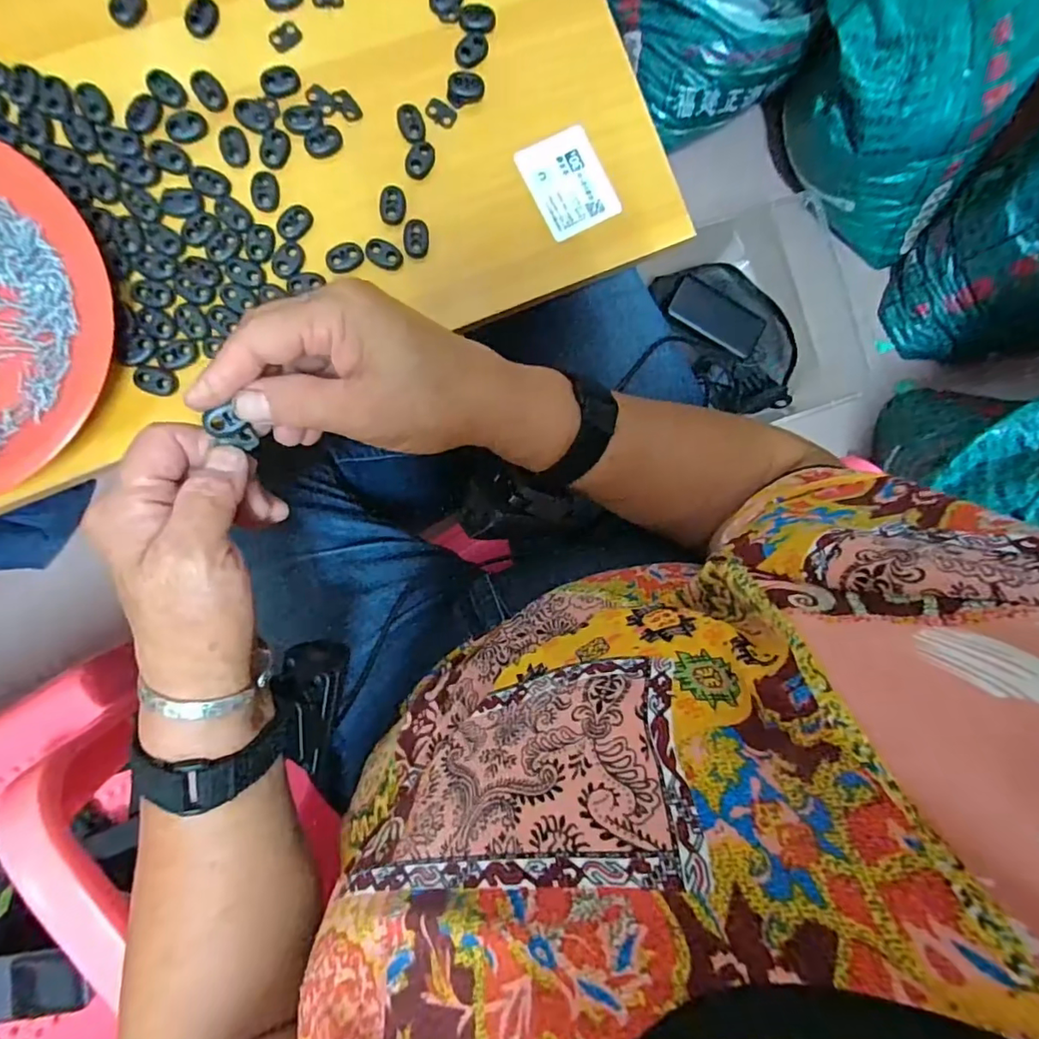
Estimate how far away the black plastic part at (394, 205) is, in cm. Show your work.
Edge pixels: (392, 185), (392, 226)
Actual span ≈ 2.4 cm
Span in pixels = 226 - 185 = 41 px
Focal length ≈ 540 px
Distance from the camera = focal length × actual span / span in pixels = 540 × 2.4 / 41 = 31.6 cm
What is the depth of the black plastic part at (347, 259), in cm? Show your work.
Edge pixels: (325, 257), (364, 257)
Actual span ≈ 2.3 cm
Span in pixels = 364 - 325 = 39 px
Distance from the camera = focal length × actual span / span in pixels = 540 × 2.3 / 39 = 31.8 cm
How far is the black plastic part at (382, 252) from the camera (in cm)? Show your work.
Edge pixels: (365, 245), (403, 263)
Actual span ≈ 2.4 cm
Span in pixels = √((403 - 365)² + (263 - 245)²) = 42 px
Distance from the camera = focal length × actual span / span in pixels = 540 × 2.4 / 42 = 30.9 cm
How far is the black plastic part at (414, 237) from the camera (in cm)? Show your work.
Edge pixels: (416, 219), (416, 259)
Actual span ≈ 2.4 cm
Span in pixels = 259 - 219 = 40 px
Distance from the camera = focal length × actual span / span in pixels = 540 × 2.4 / 40 = 32.4 cm
